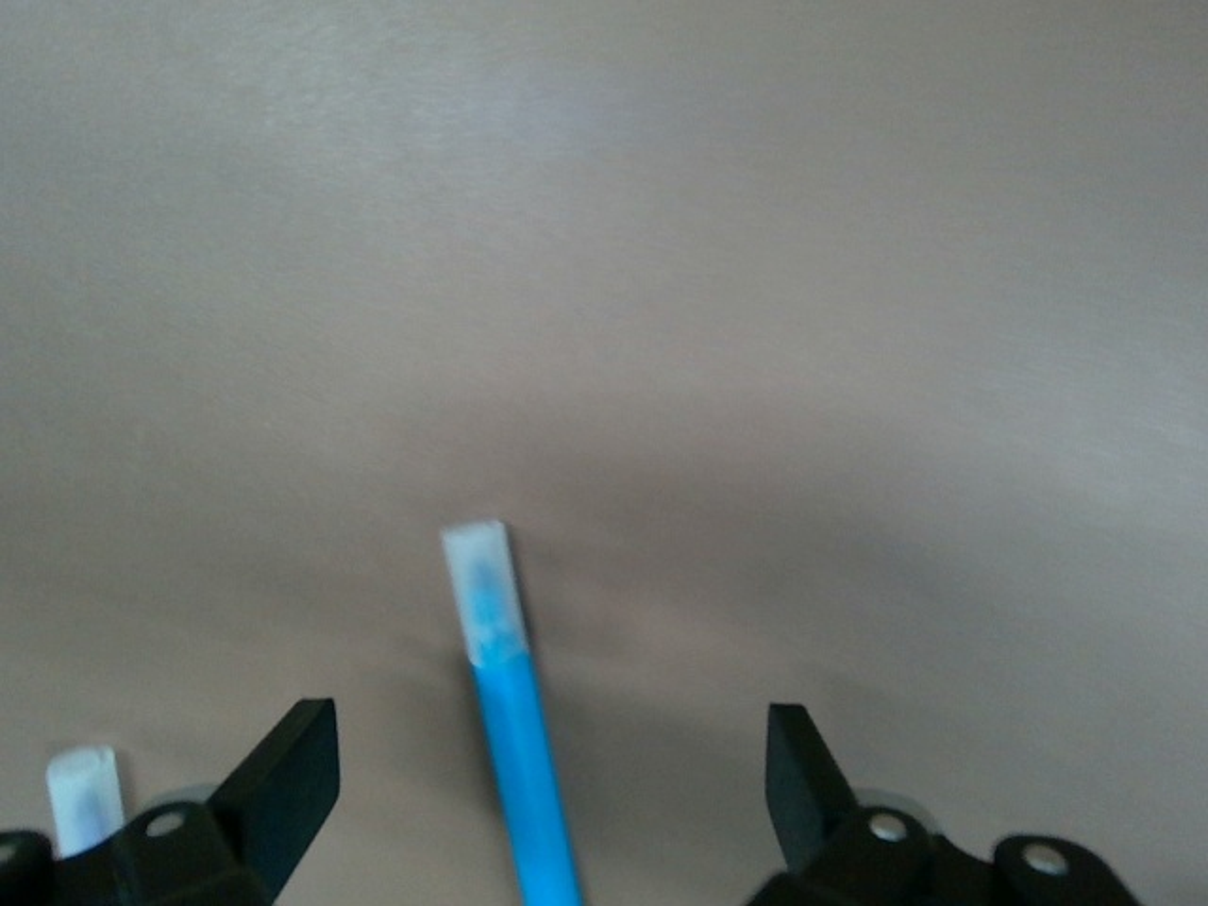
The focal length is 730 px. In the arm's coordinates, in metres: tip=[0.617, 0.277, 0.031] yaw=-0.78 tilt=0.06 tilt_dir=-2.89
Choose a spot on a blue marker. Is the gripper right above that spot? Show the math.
Blue marker: pixel (514, 746)
Spot straight below the gripper: (571, 656)
Error right in the image: about -0.015 m
Error up in the image: about -0.022 m
Image right, in the arm's axes = (cos(yaw), sin(yaw)) = (cos(-0.78), sin(-0.78)) = (0.711, -0.703)
Image up, in the arm's axes = (-sin(yaw), cos(yaw)) = (0.703, 0.711)
Move = error right * image right + error up * image up = -0.015 * (0.711, -0.703) + (-0.022) * (0.703, 0.711) = (-0.026, -0.005) m
Goal = tip + move = (0.617, 0.277) + (-0.026, -0.005) = (0.591, 0.272) m
Distance to move = sqrt((-0.026)^2 + (-0.005)^2) = 0.026 m
Lined up (within 0.02 m)? 0.026 >= 0.02, so no
